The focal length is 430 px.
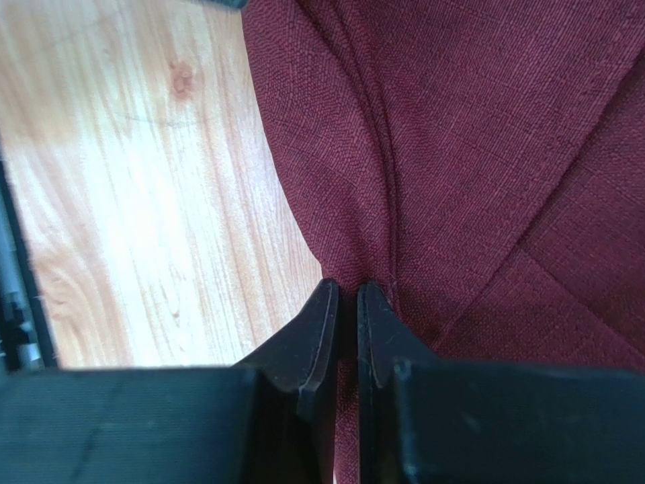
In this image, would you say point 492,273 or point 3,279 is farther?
point 3,279

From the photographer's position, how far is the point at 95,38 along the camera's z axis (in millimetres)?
200

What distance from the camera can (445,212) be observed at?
14.1cm

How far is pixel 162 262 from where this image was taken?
19.6cm

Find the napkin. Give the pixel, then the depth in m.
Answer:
(578, 202), 0.129 m

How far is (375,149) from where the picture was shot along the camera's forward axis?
0.464 ft

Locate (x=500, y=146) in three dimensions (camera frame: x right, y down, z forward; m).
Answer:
(0.056, -0.030, 0.134)

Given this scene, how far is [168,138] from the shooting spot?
0.189 meters

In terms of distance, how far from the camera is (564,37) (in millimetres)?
123

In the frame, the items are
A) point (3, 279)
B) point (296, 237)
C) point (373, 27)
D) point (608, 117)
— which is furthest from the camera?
point (3, 279)

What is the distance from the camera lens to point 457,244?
5.54 inches

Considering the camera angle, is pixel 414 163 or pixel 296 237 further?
pixel 296 237

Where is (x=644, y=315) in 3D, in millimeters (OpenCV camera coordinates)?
(97, 22, 124)

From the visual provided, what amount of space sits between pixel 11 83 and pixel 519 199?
244 millimetres

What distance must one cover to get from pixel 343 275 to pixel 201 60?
0.358 ft

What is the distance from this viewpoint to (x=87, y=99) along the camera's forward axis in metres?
0.204

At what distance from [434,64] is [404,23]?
0.018m

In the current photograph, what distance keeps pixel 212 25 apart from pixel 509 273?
0.148 metres
